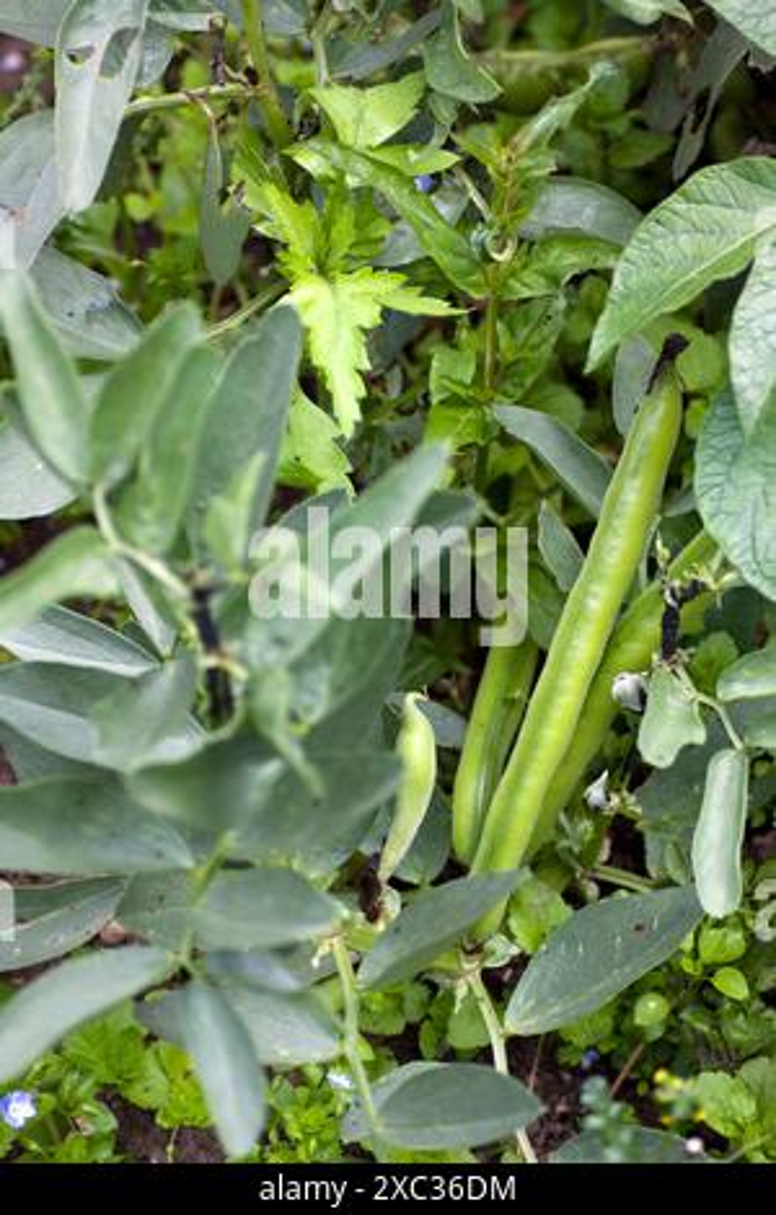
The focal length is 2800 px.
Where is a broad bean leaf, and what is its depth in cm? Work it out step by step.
Pixel: (601, 957)
Endpoints: (508, 1022), (694, 893)
Span in pixels = √((694 − 508)² + (1022 − 893)²) = 226 px
True span ≈ 7.4 cm
Distance = focal length × true span ÷ span in pixels = 2800 × 7.4 ÷ 226 = 91.7 cm
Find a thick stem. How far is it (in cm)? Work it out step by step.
Pixel: (497, 1050)
Endpoints: (477, 975), (531, 1162)
Span in pixels = √((531 − 477)² + (1162 − 975)²) = 195 px
True span ≈ 6.5 cm
Distance = focal length × true span ÷ span in pixels = 2800 × 6.5 ÷ 195 = 93.3 cm
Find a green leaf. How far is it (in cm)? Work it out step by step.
Pixel: (249, 412)
Endpoints: (200, 518), (285, 308)
Span in pixels = √((285 − 200)² + (518 − 308)²) = 227 px
True span ≈ 6.5 cm
Distance = focal length × true span ÷ span in pixels = 2800 × 6.5 ÷ 227 = 80.2 cm
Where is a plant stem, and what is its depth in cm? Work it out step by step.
Pixel: (353, 1032)
Endpoints: (337, 937), (376, 1143)
Span in pixels = √((376 − 337)² + (1143 − 937)²) = 210 px
True span ≈ 6.5 cm
Distance = focal length × true span ÷ span in pixels = 2800 × 6.5 ÷ 210 = 86.7 cm
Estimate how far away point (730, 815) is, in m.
0.890
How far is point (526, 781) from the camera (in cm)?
97.1
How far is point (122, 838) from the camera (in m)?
0.815
